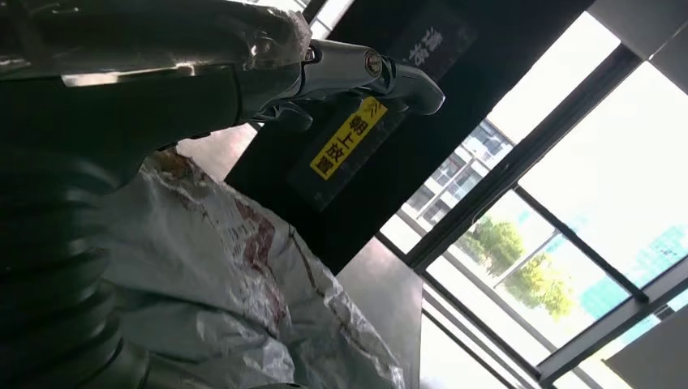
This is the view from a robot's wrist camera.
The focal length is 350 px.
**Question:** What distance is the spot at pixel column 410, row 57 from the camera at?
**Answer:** Approximately 0.284 meters.

